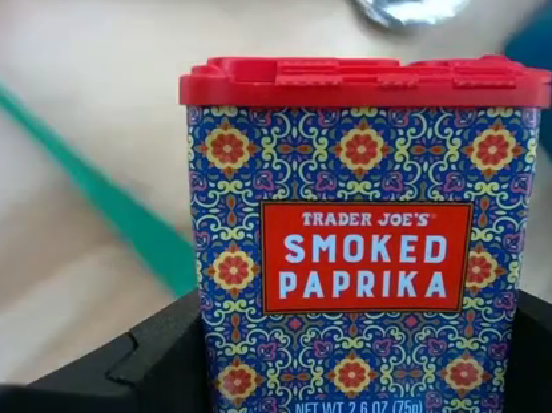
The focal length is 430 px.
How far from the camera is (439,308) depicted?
3.02 inches

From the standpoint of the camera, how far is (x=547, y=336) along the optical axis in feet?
0.227

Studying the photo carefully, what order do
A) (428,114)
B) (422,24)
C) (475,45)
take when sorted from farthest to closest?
(475,45) > (422,24) > (428,114)

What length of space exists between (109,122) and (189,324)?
0.367 feet

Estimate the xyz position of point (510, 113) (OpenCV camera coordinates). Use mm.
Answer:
(38, -15, 67)

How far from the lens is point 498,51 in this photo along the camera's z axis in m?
0.240

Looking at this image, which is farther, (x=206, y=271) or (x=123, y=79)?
(x=123, y=79)

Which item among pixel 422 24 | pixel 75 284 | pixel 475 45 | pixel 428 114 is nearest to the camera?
pixel 428 114

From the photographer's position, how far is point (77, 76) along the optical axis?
0.163 meters

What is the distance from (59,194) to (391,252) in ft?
0.427

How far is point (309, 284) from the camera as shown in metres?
0.077

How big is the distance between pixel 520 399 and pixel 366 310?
3.3 cm

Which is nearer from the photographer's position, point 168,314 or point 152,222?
point 168,314

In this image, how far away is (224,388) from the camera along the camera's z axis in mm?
82

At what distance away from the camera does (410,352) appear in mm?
79

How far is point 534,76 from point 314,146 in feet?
0.119

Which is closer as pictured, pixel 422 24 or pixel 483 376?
pixel 483 376

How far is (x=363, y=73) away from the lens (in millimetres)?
69

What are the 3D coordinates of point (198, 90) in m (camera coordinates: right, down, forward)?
(-0.012, -0.018, 0.069)

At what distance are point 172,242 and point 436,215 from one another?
0.117 metres

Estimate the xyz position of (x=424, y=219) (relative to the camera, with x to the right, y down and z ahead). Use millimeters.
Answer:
(26, 2, 73)

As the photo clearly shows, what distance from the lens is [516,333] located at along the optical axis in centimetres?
7.7

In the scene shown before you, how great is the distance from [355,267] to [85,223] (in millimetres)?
121
